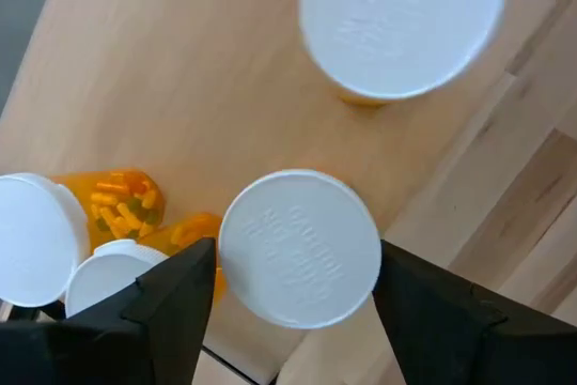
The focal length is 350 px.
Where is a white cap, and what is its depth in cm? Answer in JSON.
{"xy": [299, 242], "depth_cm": 8.9}
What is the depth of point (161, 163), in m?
0.174
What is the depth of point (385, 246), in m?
0.098
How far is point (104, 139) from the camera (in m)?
0.178
